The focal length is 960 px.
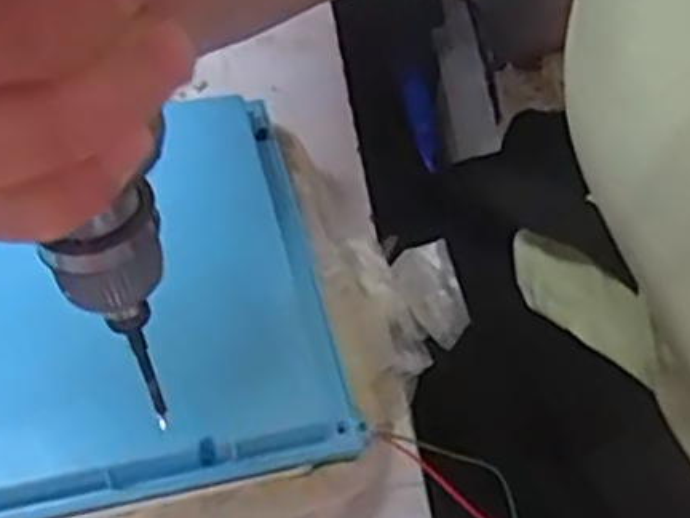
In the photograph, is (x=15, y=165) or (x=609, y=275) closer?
(x=15, y=165)

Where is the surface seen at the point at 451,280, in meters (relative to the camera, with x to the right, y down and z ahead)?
(0.033, 0.007, 0.303)

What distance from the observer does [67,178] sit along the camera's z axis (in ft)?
0.462

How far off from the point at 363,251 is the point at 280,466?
0.296 feet

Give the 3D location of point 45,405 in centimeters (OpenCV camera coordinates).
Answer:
(-7.8, 3.8, 24.7)

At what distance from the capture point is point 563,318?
400mm

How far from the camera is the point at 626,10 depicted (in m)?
0.267

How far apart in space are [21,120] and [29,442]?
0.448 ft

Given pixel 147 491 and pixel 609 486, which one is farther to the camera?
pixel 609 486

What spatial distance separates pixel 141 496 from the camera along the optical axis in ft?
0.848

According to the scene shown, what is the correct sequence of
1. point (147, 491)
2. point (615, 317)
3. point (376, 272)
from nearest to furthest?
1. point (147, 491)
2. point (376, 272)
3. point (615, 317)

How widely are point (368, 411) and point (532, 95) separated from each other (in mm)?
838

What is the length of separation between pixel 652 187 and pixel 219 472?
5.61 inches

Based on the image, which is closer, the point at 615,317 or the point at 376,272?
the point at 376,272

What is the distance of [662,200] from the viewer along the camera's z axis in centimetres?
26.3

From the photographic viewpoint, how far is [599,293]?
0.390 meters

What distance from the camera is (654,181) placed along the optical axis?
0.870 feet

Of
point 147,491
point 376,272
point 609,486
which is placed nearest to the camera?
point 147,491

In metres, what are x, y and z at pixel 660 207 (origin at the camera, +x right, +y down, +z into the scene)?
(0.086, -0.014, 0.265)

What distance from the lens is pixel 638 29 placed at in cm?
26.5

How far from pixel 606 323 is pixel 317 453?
0.163 m

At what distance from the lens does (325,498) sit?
273 mm
